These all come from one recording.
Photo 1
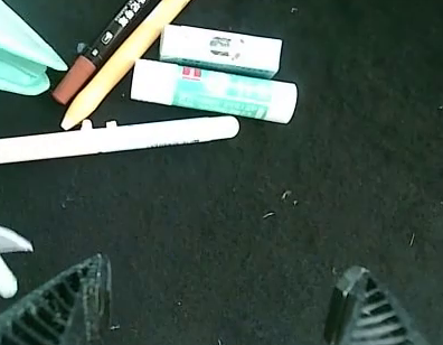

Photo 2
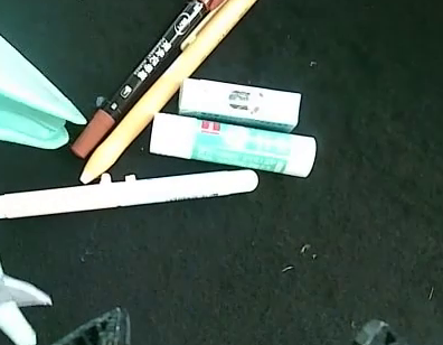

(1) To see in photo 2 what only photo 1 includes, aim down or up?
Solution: down
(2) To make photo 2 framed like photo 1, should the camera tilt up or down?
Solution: down
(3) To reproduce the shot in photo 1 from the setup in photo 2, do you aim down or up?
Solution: down
